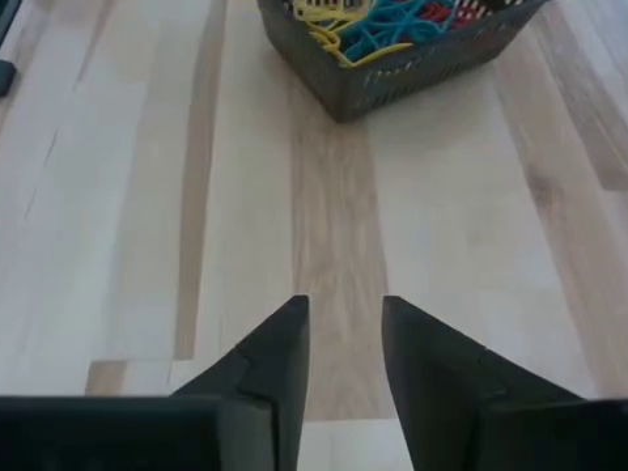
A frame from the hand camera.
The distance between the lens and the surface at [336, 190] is 23 centimetres.
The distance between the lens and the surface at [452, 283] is 21 centimetres.
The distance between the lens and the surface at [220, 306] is 20 centimetres.
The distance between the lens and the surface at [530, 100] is 27 centimetres.
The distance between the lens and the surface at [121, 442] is 4 centimetres.
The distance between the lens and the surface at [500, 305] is 20 centimetres.
